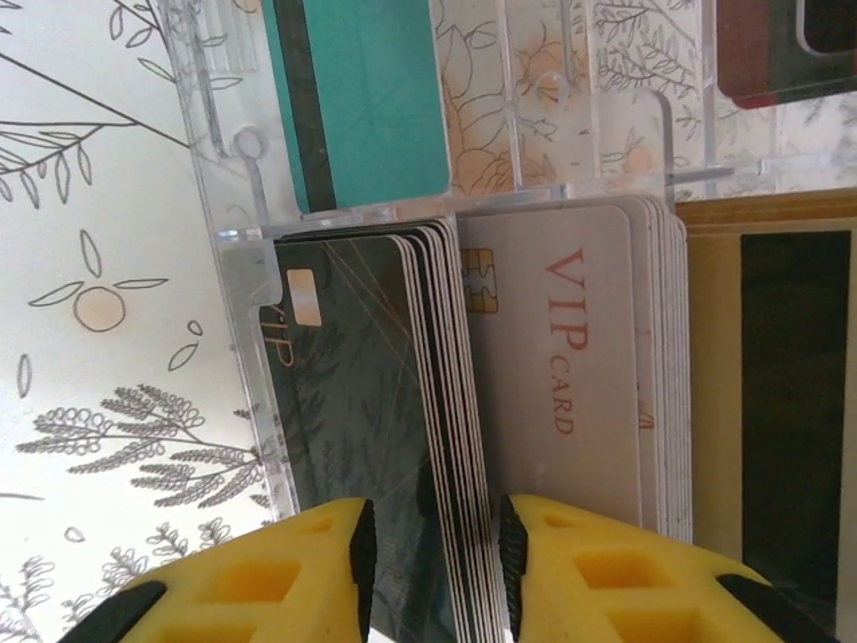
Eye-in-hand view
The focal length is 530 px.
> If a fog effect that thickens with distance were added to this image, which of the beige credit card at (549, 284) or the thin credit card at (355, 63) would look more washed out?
the thin credit card
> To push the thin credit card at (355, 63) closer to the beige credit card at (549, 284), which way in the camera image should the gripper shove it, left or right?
right
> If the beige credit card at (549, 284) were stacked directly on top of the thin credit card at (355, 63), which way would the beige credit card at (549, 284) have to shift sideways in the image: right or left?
left
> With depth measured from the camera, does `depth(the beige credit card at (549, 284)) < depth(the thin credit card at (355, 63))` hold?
yes
